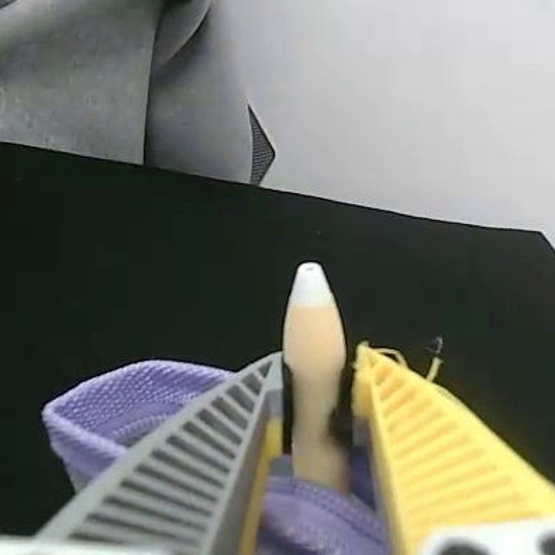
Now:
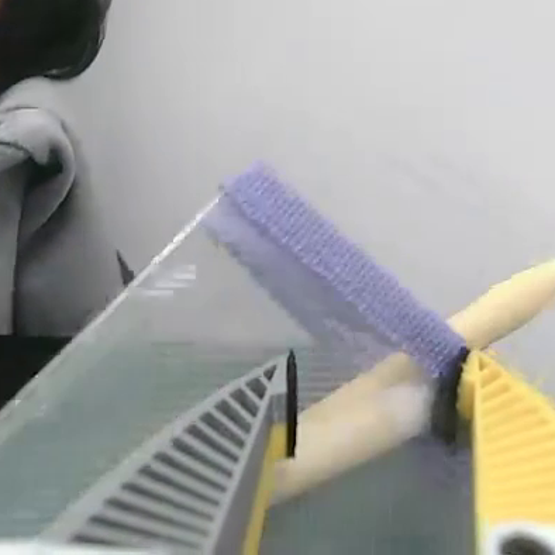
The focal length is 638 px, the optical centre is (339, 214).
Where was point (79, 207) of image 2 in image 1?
[213, 40]
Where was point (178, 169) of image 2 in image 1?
[312, 9]
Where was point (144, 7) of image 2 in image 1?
out of view
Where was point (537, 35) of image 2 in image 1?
out of view
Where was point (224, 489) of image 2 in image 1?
on the gripper
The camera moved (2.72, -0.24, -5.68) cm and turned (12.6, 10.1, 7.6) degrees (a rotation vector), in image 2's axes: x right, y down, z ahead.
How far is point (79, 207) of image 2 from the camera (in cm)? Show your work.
Match in image 1: (213, 40)
Lens distortion: small
Without the rotation = (213, 40) rotated by (-12.6, -10.1, -7.6) degrees = (83, 205)
Parallax in x = 83 - 79 = 4 px, too small to triangulate
Estimated depth: about 58.2 cm
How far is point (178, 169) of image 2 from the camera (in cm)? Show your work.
Match in image 1: (312, 9)
Lens distortion: small
Without the rotation = (312, 9) rotated by (-12.6, -10.1, -7.6) degrees = (183, 165)
Parallax in x = 183 - 178 = 5 px, too small to triangulate
Estimated depth: about 134.4 cm
